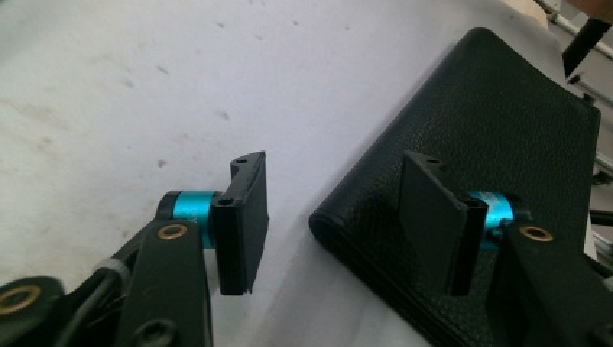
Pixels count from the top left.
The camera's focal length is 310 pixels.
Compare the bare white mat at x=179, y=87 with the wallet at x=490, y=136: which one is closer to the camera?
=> the bare white mat
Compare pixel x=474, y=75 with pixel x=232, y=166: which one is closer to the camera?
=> pixel x=232, y=166
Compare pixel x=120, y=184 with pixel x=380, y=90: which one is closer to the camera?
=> pixel x=120, y=184
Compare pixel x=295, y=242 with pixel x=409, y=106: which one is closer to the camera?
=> pixel x=295, y=242
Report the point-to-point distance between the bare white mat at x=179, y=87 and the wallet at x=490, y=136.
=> 152 mm
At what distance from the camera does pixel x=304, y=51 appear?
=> 165 mm
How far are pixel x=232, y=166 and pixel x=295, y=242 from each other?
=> 37 mm
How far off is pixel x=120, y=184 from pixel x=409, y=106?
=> 133 mm
